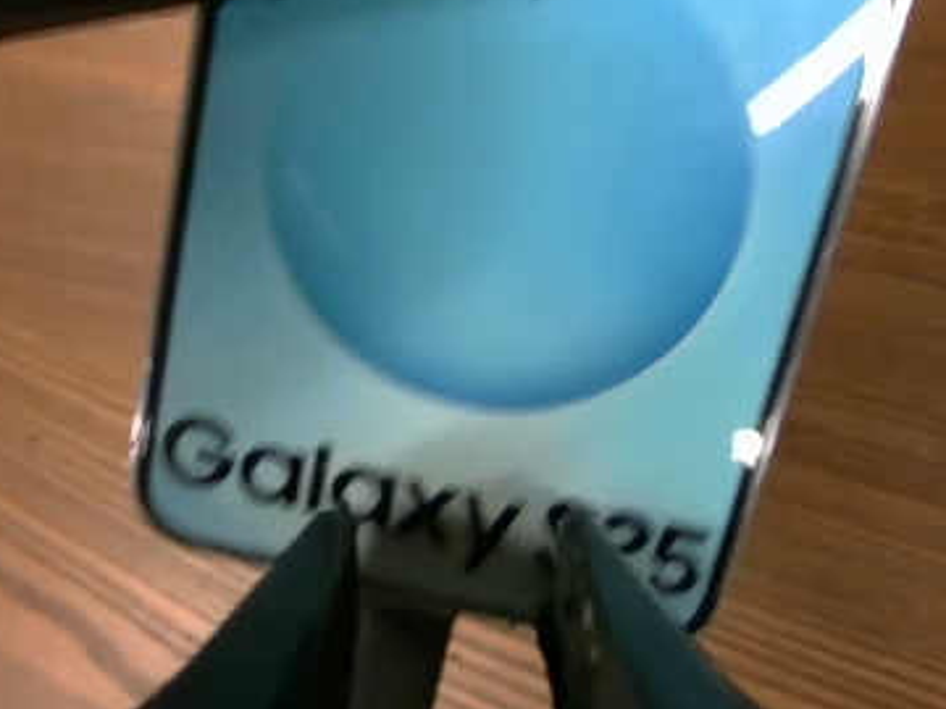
Operator: What move do the gripper fingers need, in their own frame, to reach the phone?
Robot: The end effector reaches the phone with its fingertips after moving 7 mm right, 42 mm up and 12 mm forward.
